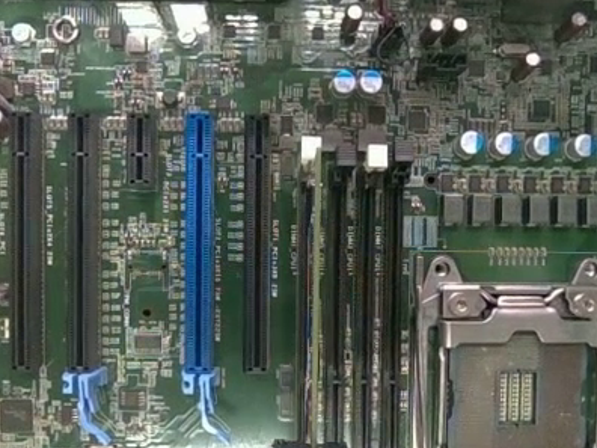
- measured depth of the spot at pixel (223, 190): 21.6 cm
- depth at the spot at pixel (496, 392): 21.3 cm
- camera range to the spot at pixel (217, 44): 21.9 cm
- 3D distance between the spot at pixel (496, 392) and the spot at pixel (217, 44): 16.2 cm
